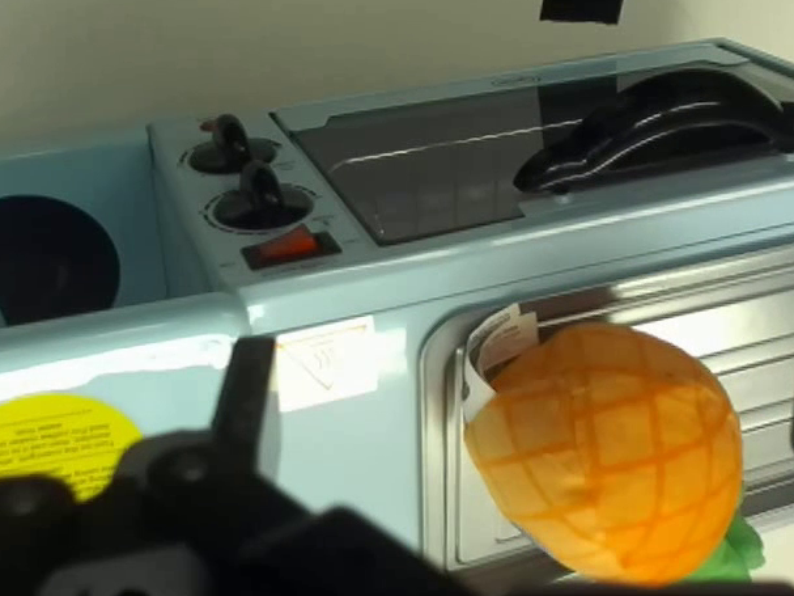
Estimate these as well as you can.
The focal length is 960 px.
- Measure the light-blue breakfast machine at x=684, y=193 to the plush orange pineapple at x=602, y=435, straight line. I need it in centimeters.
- about 10 centimeters
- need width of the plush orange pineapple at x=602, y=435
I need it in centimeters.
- about 9 centimeters
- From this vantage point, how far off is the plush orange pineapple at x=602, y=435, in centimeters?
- about 31 centimeters
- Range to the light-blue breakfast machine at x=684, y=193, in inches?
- about 13 inches
